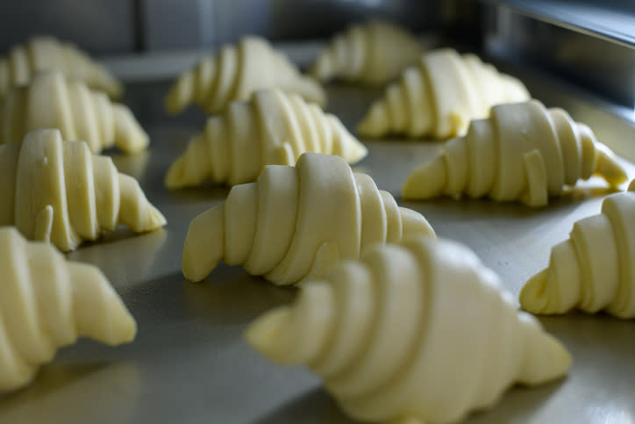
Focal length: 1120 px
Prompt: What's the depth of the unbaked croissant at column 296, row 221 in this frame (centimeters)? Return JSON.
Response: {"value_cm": 59.5}

